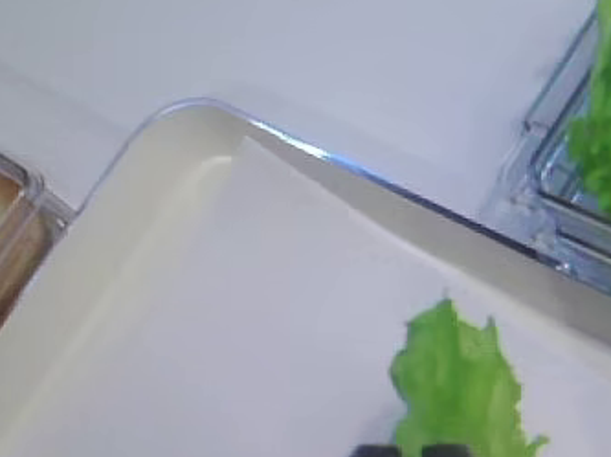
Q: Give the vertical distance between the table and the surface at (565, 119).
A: Around 7.3cm.
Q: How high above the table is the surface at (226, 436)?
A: Around 0.0cm.
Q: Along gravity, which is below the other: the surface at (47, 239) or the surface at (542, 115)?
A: The surface at (47, 239).
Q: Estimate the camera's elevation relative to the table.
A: Around 26.2cm.
